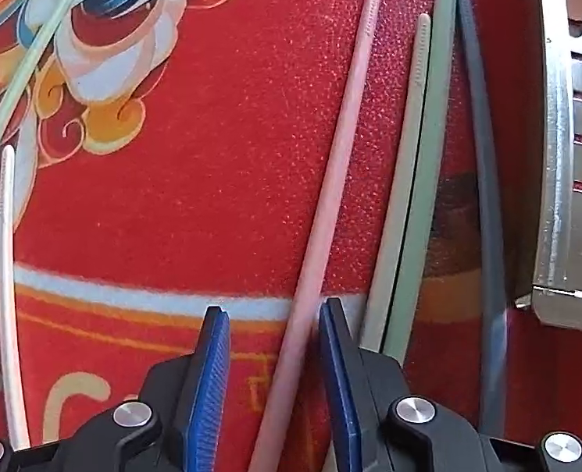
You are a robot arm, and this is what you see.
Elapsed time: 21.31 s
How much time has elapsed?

21.31 s

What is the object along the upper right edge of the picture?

A silver, metallic-looking object with slots

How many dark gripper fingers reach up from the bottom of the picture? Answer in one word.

Two

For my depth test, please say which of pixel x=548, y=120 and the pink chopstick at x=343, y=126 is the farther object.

The pink chopstick at x=343, y=126.

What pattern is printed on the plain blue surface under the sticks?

The surface is not plain blue; it is mostly red with a colourful printed design.

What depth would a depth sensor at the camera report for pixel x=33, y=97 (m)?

0.167 m.

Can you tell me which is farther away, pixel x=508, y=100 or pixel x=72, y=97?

Pixel x=72, y=97.

